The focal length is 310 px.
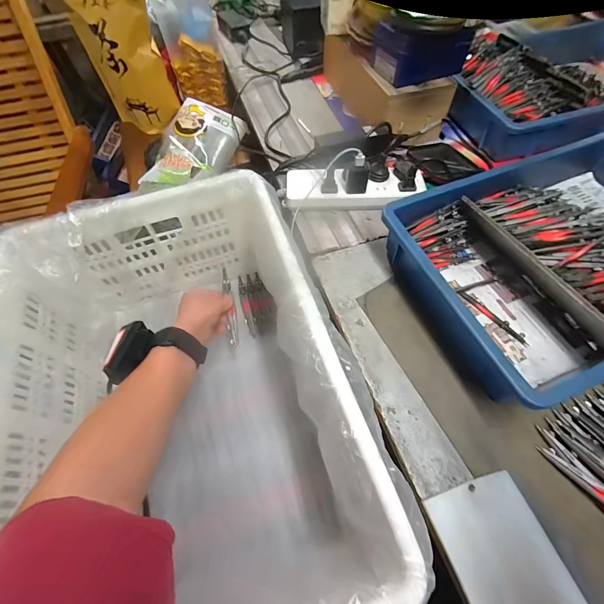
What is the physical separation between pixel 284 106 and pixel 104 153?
0.94 meters

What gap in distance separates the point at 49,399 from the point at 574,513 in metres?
0.57

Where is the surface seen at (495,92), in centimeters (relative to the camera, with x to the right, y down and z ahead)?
(36.2, -39.1, 58.2)

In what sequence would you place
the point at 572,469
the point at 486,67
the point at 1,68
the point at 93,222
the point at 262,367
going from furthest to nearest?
the point at 1,68 → the point at 486,67 → the point at 262,367 → the point at 93,222 → the point at 572,469

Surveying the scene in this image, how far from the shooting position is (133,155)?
878mm

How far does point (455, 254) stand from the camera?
0.46 metres

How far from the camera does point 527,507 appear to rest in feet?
0.98

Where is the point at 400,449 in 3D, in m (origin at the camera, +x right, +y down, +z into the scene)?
(0.107, 0.160, 0.338)

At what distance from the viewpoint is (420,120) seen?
57.3 cm

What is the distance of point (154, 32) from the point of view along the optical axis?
2.454ft

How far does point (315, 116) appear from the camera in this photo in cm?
68.8

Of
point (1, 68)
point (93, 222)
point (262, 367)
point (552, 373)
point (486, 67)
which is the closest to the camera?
point (552, 373)

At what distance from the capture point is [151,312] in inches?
22.71

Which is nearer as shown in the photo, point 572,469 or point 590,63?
point 572,469

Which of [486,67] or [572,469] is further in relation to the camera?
[486,67]

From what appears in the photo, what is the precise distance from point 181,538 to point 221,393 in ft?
0.60

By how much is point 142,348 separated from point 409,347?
31.5cm

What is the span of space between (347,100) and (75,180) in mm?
712

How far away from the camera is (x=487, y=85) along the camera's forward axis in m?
0.59

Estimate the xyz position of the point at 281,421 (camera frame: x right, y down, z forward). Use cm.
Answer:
(-3.0, 17.6, 45.9)

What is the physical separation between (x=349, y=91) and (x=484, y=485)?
0.78 m

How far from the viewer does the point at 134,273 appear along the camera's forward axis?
1.726ft

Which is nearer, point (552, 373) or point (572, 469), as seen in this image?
point (572, 469)
